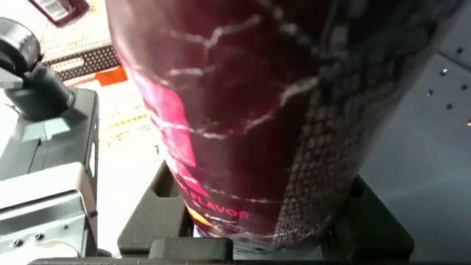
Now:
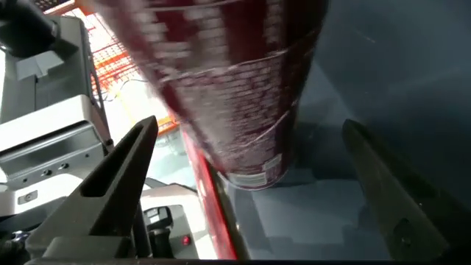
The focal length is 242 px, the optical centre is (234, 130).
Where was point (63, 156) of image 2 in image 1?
[40, 225]
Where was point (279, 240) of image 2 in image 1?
out of view
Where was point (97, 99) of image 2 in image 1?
[92, 167]
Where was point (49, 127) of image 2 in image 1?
[36, 193]
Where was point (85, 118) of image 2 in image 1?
[75, 187]
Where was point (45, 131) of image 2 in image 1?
[31, 197]
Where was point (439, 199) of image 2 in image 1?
on the gripper
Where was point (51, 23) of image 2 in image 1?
[68, 93]
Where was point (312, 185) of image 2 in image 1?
out of view
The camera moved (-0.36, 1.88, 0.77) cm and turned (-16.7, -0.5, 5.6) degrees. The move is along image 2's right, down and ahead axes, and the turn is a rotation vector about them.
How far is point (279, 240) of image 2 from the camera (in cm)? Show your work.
Match in image 1: out of view, so can't triangulate
Estimated depth ≈ 18.7 cm
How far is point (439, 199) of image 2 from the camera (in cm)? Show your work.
Match in image 1: it moves with the camera, so can't triangulate
Estimated depth ≈ 7.3 cm
